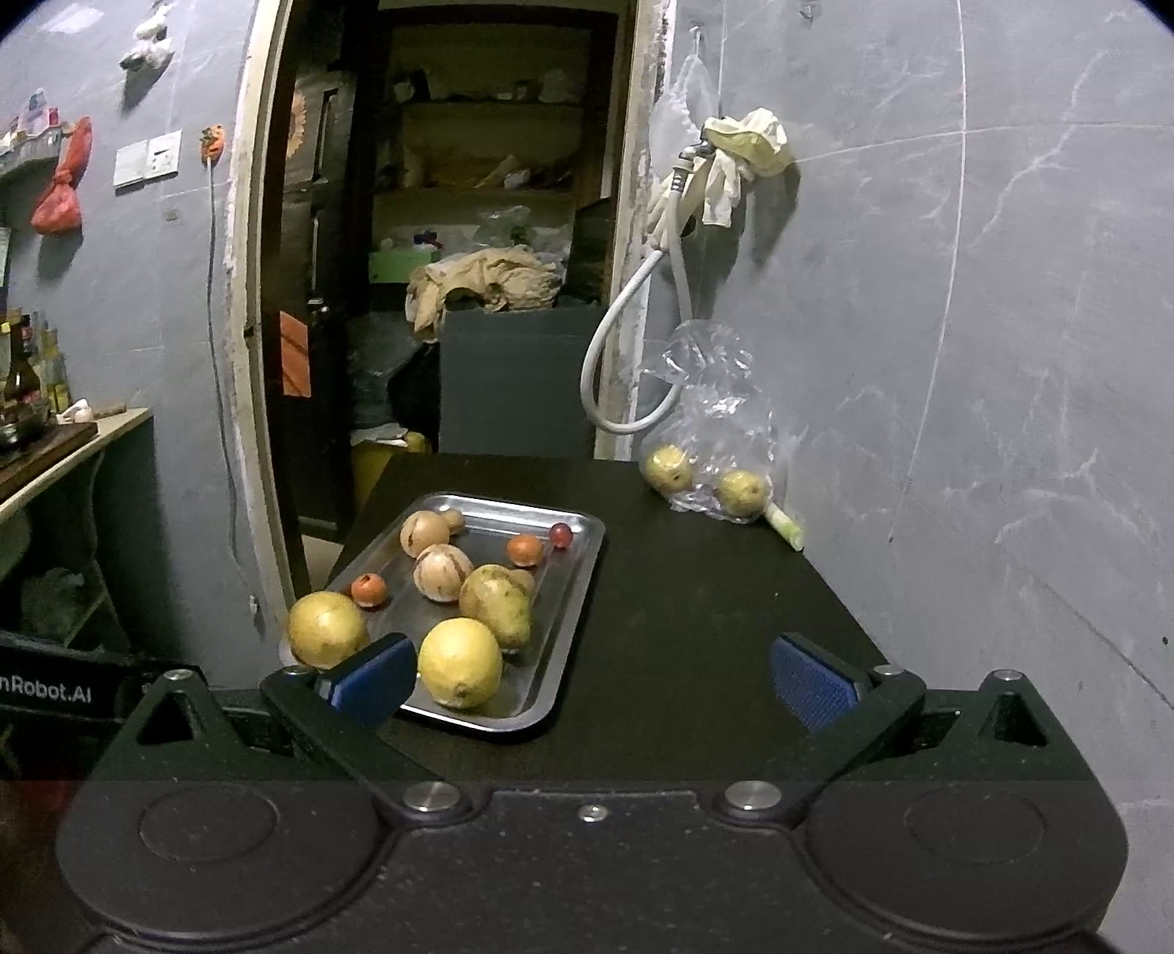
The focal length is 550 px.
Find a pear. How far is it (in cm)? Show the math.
Pixel: (497, 602)
Opposite edges: (469, 577), (531, 633)
Size in pixels = √((531 - 469)² + (633 - 577)²) = 84 px
Physical size ≈ 6.1 cm
Distance = focal length × physical size / size in pixels = 550 × 6.1 / 84 = 39.9 cm
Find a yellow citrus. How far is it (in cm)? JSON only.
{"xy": [459, 661], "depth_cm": 31.5}
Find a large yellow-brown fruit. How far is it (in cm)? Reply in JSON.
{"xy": [326, 629], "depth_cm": 32.6}
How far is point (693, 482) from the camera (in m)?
0.64
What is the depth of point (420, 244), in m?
1.92
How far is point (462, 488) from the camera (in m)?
0.65
